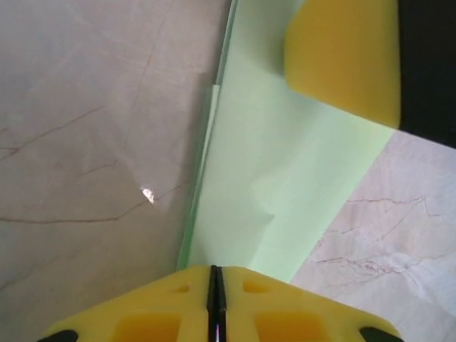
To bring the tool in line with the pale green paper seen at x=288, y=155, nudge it right.
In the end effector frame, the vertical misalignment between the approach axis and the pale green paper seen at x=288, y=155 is 0.018 m up.
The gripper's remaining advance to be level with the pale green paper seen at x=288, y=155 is 0.030 m.
